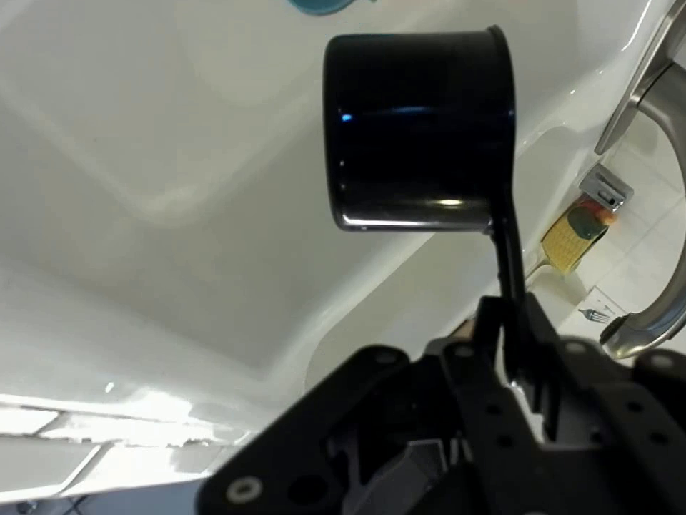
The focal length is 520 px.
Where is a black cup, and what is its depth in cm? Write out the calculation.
Pixel: (419, 106)
Endpoints: (419, 34), (419, 229)
Size in the image = 229 - 34 = 195 px
Actual size ~ 5.8 cm
Depth = focal length * actual size / size in the image = 520 * 5.8 / 195 = 15.5 cm
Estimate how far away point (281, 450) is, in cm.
9.3
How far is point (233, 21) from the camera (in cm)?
39.1
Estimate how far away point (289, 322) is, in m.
0.43
